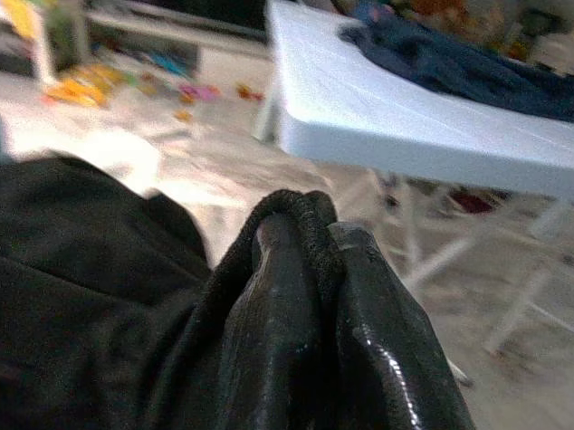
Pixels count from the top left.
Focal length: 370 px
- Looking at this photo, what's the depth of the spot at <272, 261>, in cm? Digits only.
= 7.0
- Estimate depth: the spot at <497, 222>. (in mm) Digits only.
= 738
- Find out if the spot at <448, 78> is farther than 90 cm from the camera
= no
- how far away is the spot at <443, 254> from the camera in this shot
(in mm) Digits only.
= 785
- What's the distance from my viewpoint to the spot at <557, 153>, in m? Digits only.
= 0.440
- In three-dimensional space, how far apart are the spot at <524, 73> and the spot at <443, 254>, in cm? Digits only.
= 37.6
